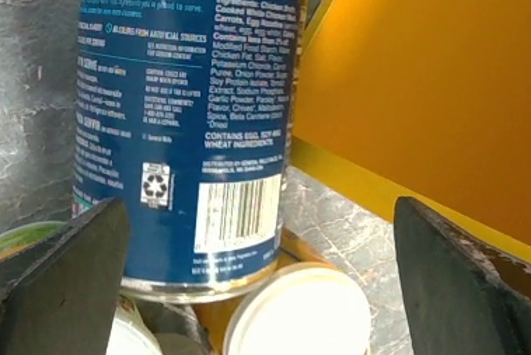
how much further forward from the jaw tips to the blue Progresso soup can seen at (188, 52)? about 0.051 m
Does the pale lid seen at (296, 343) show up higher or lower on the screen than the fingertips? lower
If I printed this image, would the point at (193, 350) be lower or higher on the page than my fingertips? lower
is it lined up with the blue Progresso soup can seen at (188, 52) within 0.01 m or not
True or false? false
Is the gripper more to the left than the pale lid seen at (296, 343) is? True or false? true
